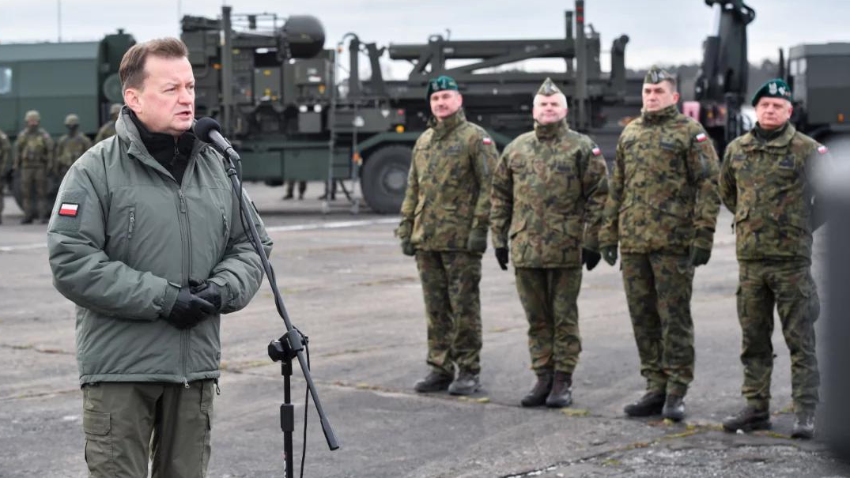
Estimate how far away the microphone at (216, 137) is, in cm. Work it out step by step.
Edge pixels: (193, 124), (240, 159)
True span across the view ≈ 17.3 cm
Span in the image = √((240 − 193)² + (159 − 124)²) = 59 px
Focal length ≈ 1370 px
Distance = focal length × true span ÷ span in the image = 1370 × 17.3 ÷ 59 = 401.7 cm
